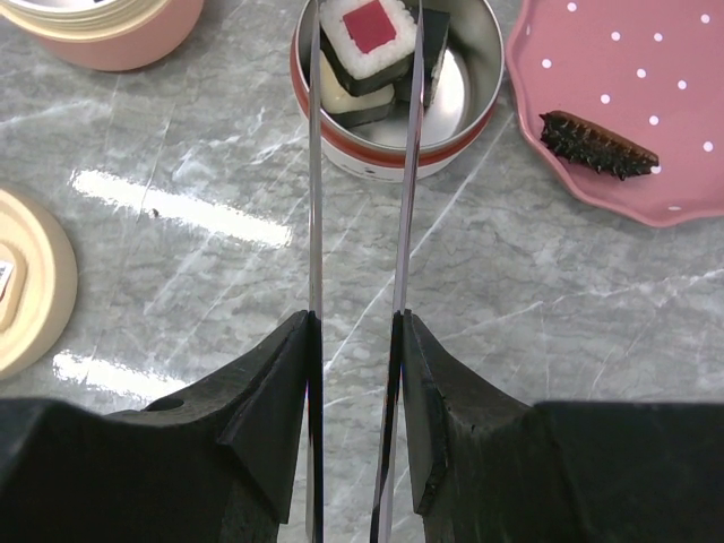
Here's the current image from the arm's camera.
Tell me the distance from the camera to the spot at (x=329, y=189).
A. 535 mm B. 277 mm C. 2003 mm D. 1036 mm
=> B. 277 mm
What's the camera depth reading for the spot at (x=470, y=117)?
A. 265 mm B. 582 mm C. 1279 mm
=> A. 265 mm
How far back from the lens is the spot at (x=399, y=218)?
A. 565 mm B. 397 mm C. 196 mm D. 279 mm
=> D. 279 mm
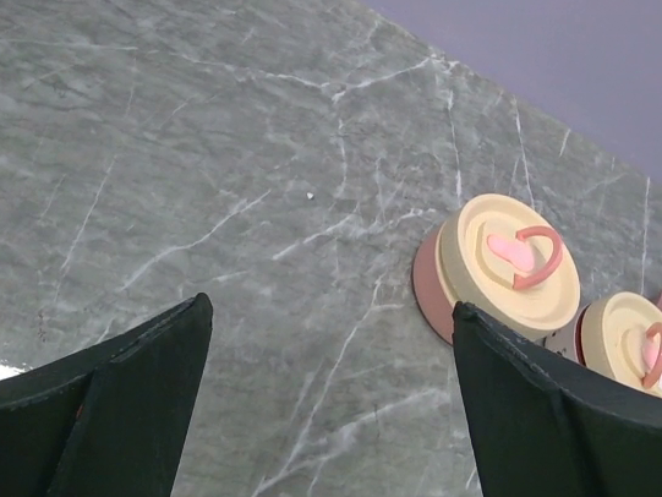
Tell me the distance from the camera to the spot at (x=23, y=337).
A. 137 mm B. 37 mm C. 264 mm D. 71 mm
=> C. 264 mm
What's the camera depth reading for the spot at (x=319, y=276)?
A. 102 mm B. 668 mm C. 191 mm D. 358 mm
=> D. 358 mm
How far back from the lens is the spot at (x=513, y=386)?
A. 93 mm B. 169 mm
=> A. 93 mm
